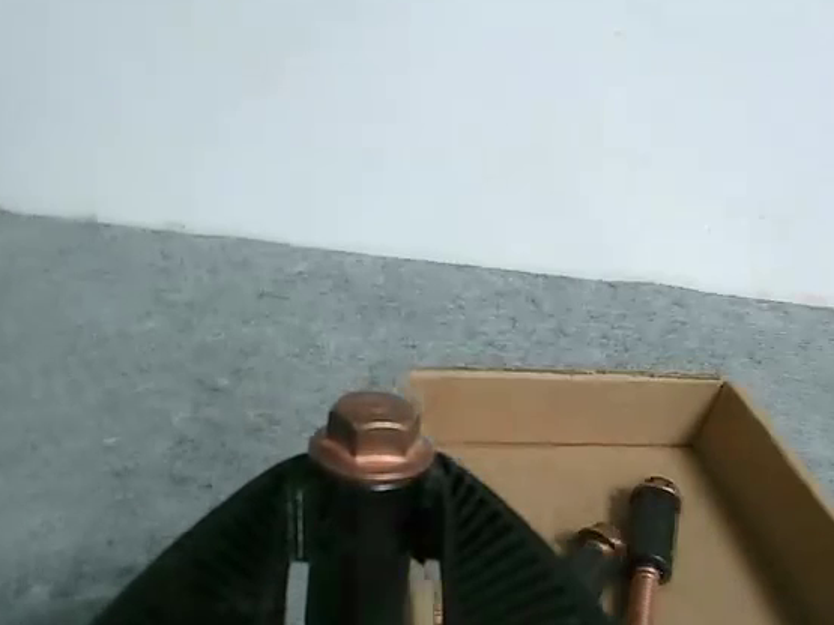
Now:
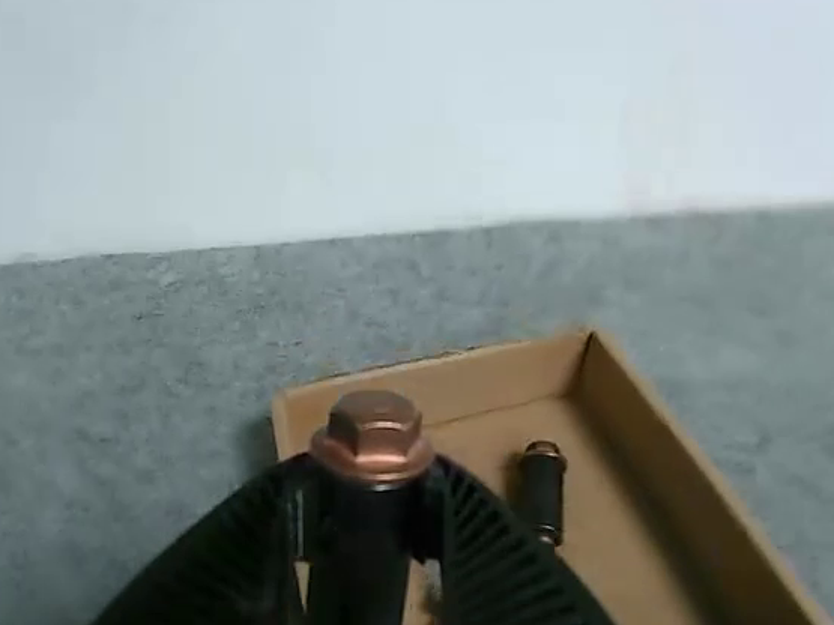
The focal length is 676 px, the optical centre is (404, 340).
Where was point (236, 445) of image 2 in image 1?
hidden
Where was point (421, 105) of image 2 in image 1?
[573, 149]
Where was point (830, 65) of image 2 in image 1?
out of view
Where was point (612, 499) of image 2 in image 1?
[726, 553]
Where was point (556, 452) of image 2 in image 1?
[672, 489]
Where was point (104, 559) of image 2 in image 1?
[204, 494]
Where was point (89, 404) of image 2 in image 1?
[210, 358]
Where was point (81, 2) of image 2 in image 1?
[287, 1]
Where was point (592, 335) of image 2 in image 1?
[725, 384]
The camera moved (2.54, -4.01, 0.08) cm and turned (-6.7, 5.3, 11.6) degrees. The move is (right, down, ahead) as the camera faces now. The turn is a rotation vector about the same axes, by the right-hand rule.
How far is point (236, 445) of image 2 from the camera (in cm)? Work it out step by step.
In image 1: hidden, so can't triangulate
Depth ≈ 32.0 cm
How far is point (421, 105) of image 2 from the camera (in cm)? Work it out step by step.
In image 1: (573, 149)
Lens distortion: small
Corrected for the turn = (573, 149) rotated by (6.7, -5.3, -11.6) degrees = (463, 40)
Parallax in y = 40 - 105 = -65 px
Pixels from centre = 40 - 340 = -300 px
Depth = (focal length * move down - pixels from centre * move ahead) / parallax = (676 * (-4.01) - (-300) * 0.08) / (-65) = (-2710.76 - (-24)) / (-65) = -2686.76 / (-65) = 41.3 cm
